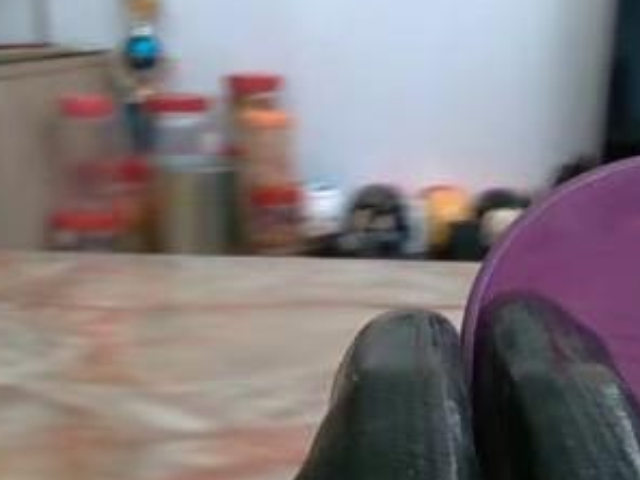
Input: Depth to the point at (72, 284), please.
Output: 33.0 inches.
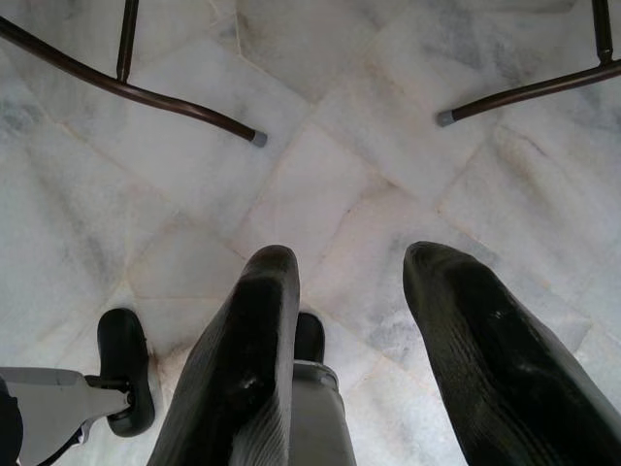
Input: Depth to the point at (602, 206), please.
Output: 26.9 inches.
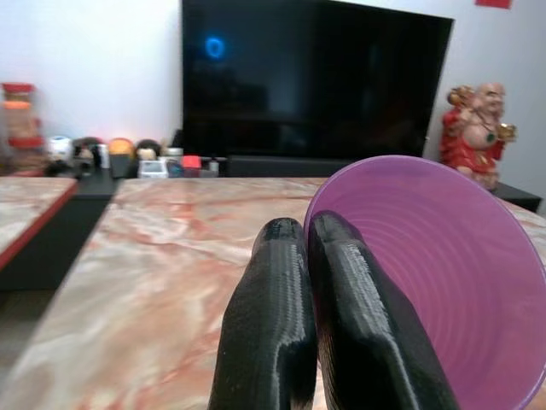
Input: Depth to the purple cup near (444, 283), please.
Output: 5.0 inches.
